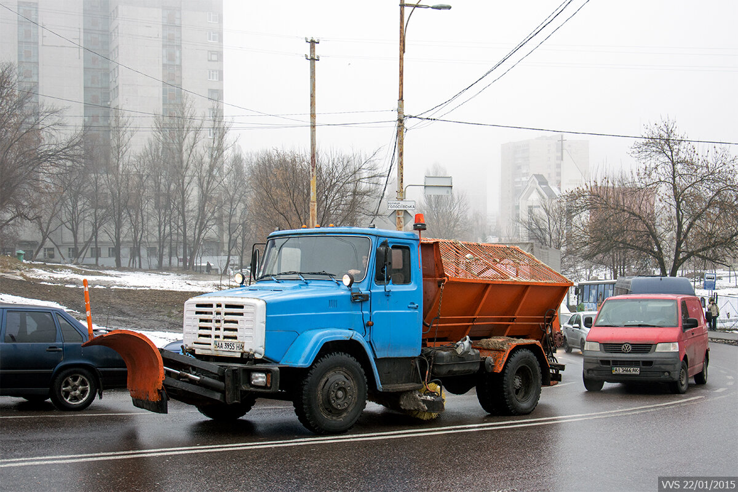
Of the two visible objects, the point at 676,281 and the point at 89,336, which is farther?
the point at 676,281

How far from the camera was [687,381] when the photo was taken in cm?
1348

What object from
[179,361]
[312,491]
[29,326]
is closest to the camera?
[312,491]

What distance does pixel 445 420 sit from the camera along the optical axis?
32.0ft

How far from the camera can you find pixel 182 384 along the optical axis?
7.80 metres

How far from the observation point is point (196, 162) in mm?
70875

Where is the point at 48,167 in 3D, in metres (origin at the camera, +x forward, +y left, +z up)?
(38.50, 17.23, 4.21)

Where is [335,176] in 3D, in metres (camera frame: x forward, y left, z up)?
(32.03, 1.50, 3.12)

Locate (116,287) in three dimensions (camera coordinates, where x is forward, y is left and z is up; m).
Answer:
(38.00, 13.39, -2.20)

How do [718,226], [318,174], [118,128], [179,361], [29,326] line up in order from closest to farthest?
[179,361] < [29,326] < [318,174] < [718,226] < [118,128]

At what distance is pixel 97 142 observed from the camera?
2933 inches

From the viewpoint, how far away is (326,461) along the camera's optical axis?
22.5 ft

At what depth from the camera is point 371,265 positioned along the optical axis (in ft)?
29.1

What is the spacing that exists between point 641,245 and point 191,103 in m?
49.0

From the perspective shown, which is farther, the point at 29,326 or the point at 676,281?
the point at 676,281

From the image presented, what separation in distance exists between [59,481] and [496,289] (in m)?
6.41

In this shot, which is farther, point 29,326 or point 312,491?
point 29,326

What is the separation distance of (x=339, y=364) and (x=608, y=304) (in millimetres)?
8379

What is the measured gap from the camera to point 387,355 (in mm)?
8914

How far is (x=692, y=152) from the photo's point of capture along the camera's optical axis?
1613 inches

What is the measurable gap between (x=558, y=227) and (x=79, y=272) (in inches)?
1475

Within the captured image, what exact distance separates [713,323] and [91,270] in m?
40.7

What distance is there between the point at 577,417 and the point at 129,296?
26494 mm
